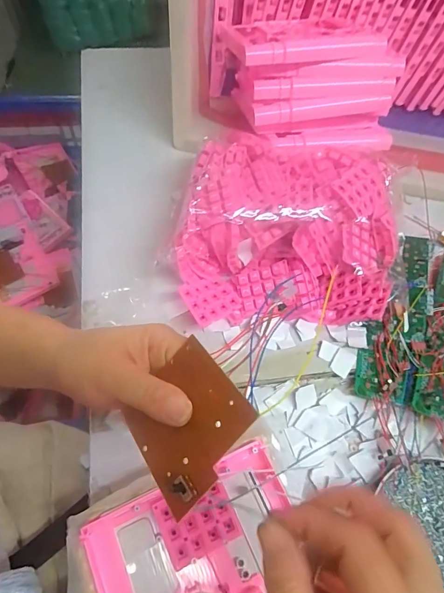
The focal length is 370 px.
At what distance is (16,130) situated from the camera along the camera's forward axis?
3.306ft

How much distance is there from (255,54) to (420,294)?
0.32m

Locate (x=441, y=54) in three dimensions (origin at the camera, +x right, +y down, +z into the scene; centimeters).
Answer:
(29.8, -32.8, 53.6)

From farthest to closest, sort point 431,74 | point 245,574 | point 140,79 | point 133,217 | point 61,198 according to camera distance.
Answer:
1. point 61,198
2. point 140,79
3. point 431,74
4. point 133,217
5. point 245,574

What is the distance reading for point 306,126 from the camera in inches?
18.90

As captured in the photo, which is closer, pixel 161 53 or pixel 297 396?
pixel 297 396

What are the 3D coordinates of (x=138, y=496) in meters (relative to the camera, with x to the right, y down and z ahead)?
(-0.069, 0.165, 0.299)

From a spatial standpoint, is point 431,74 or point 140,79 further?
point 140,79

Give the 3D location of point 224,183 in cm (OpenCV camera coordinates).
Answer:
(0.2, -11.4, 38.4)

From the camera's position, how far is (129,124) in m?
0.57

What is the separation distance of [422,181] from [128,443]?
490 mm

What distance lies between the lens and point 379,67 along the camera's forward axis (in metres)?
0.44

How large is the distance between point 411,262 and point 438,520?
27.6 cm

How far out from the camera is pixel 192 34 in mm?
486

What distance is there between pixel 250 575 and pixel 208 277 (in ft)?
0.90

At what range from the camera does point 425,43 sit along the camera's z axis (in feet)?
1.74

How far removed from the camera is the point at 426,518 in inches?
13.64

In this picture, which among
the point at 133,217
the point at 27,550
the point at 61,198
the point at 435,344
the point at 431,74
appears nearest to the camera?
the point at 27,550

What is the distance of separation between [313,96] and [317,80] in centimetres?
1.6

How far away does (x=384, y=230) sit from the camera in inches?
15.62

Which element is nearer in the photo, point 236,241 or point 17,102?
point 236,241

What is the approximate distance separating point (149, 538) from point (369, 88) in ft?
1.70

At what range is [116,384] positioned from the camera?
0.22m
